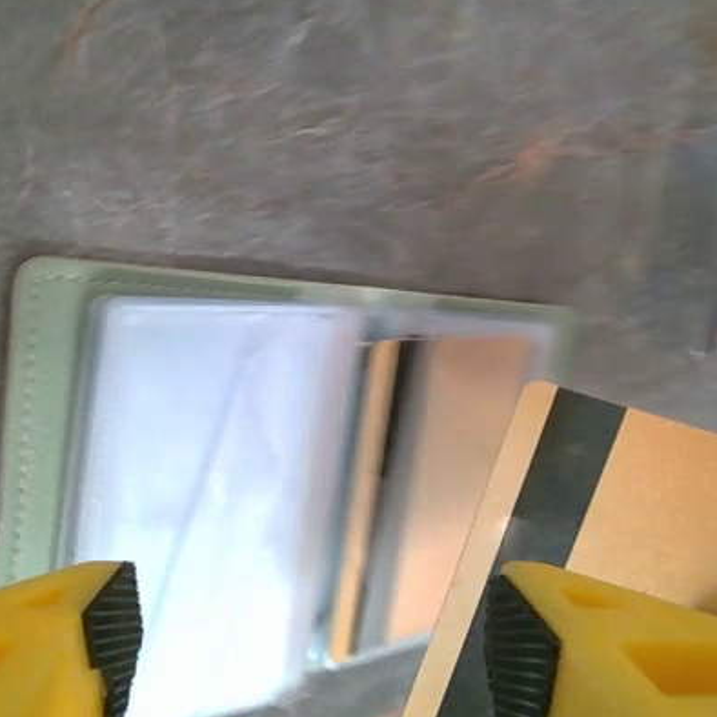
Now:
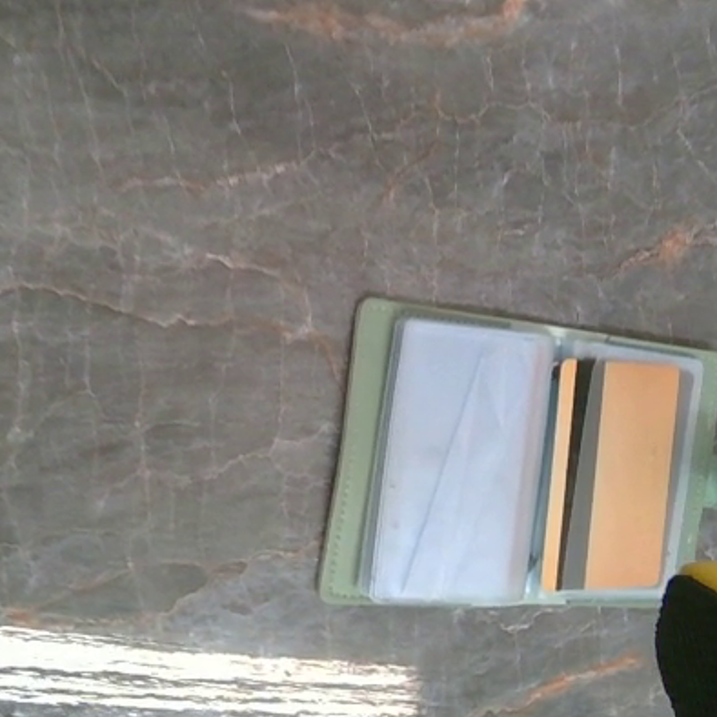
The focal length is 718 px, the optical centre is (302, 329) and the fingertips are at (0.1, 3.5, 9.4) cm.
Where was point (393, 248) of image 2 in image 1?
[89, 157]
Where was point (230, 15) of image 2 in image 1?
out of view
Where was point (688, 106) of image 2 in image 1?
out of view
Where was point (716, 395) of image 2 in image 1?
[561, 365]
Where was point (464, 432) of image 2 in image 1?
[219, 477]
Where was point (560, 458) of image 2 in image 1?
[365, 482]
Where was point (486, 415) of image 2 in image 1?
[255, 446]
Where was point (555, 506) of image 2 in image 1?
[354, 549]
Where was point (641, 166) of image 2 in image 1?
[505, 31]
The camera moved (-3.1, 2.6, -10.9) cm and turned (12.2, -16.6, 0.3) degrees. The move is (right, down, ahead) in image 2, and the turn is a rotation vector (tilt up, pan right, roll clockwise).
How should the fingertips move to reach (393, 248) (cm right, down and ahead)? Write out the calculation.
Same point in image 1: (89, 157)
Lens distortion: small
Without the rotation = (89, 157) rotated by (-12.2, 16.6, -0.3) degrees = (306, 318)
Disparity in x = 306 − 393 = -87 px
Pixels from centre = 306 − 302 = 4 px
Depth = (focal length × move right − pixels from centre × move ahead) / disparity = (718 × (-3.1) − 4 × (-10.9)) / (-87) = (-2225.8 − (-43.6)) / (-87) = -2182.2 / (-87) = 25.1 cm
Right of the camera = (x − centre x) × depth / focal length = (393 − 302) × 25.1 / 718 = 3.2 cm
Down from the camera = (y − centre y) × depth / focal length = (248 − 329) × 25.1 / 718 = -2.8 cm
From the fingertips = (right, down, depth) − fingertips = (3.2, -2.8, 25.1) − (0.1, 3.5, 9.4) = (3.1, -6.3, 15.7) cm
Between the fingers? no
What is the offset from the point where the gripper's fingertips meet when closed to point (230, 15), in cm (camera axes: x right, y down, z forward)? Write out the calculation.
Same point in image 1: out of view, so can't triangulate
Estimated depth ≈ 22.4 cm
Right of the camera = (x − centre x) × depth / focal length = (230 − 302) × 22.4 / 718 = -2.2 cm
Down from the camera = (y − centre y) × depth / focal length = (15 − 329) × 22.4 / 718 = -9.8 cm
From the fingertips = (right, down, depth) − fingertips = (-2.2, -9.8, 22.4) − (0.1, 3.5, 9.4) = (-2.3, -13.3, 13.0) cm
Between the fingers? no
